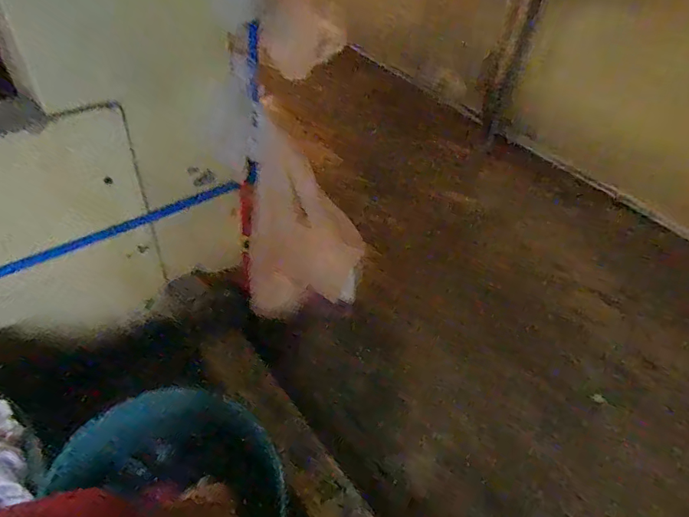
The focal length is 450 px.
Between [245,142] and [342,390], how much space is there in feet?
2.396

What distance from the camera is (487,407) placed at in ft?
3.945

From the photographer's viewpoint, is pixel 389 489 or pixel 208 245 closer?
pixel 389 489

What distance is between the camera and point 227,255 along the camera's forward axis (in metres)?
1.597

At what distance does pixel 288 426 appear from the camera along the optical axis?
1143mm

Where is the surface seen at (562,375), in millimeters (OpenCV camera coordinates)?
(590, 316, 1248)

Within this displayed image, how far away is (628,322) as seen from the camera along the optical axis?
1388 mm

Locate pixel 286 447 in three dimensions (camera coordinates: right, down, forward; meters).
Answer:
(-0.144, 0.463, 1.099)

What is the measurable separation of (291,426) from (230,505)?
0.266 meters

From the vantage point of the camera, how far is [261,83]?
121.7cm

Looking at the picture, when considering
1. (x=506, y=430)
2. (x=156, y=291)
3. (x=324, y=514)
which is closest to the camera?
(x=324, y=514)

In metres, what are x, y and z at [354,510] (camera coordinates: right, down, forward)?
(0.023, 0.609, 1.093)

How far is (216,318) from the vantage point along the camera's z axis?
1259 millimetres

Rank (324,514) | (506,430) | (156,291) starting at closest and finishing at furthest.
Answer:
(324,514)
(506,430)
(156,291)

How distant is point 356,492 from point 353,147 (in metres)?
1.028

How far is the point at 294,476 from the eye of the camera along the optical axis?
1083 mm

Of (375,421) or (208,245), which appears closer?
(375,421)

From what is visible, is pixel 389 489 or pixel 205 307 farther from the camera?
pixel 205 307

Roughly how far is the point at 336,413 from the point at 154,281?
2.354ft

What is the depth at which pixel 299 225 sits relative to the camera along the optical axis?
4.766ft

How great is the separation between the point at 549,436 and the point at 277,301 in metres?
0.890

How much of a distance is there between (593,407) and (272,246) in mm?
1050

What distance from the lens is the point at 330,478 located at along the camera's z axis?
3.619 ft
